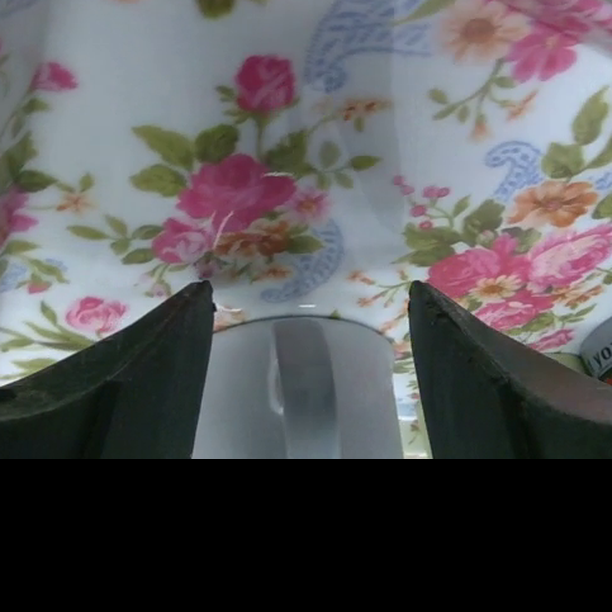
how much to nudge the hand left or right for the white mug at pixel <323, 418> 5 millimetres to the right
